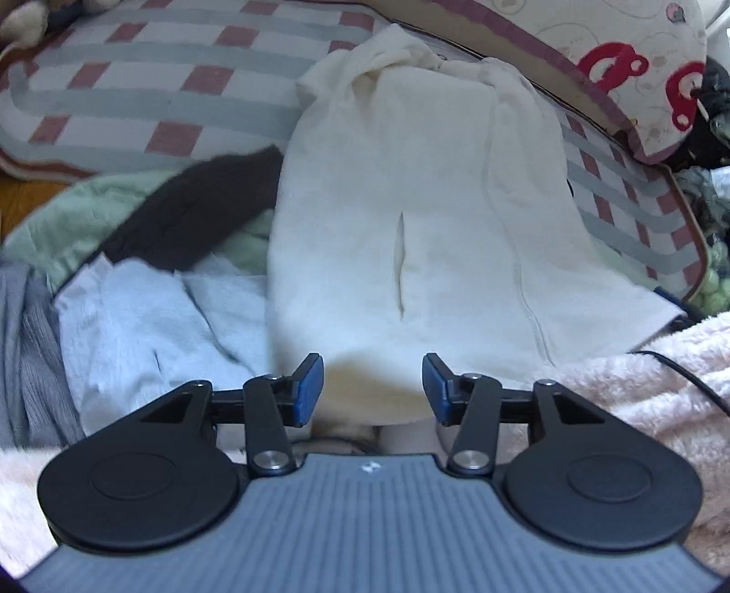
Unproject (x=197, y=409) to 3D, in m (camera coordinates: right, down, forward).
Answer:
(-0.044, 0.033, 0.075)

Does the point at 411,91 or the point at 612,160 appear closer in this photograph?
the point at 411,91

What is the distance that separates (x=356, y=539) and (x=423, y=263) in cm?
33.6

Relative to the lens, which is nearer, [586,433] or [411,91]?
[586,433]

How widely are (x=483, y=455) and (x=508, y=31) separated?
84.9cm

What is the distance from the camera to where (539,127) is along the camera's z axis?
52.4 cm

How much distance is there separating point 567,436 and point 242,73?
556 millimetres

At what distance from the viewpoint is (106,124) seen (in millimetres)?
328

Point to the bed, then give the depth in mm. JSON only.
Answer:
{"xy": [137, 91], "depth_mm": 357}

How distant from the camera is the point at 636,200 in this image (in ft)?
2.36

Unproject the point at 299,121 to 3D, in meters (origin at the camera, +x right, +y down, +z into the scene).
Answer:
(-0.086, -0.199, 0.385)

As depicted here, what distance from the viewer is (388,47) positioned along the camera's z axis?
39.2cm

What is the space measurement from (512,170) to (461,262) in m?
0.21

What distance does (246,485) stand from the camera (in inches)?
2.12

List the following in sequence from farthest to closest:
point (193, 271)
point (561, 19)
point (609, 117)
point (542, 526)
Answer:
point (609, 117)
point (561, 19)
point (193, 271)
point (542, 526)

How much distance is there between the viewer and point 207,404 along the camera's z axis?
0.08 meters

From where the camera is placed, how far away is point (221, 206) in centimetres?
31.7

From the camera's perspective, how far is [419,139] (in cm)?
43.5
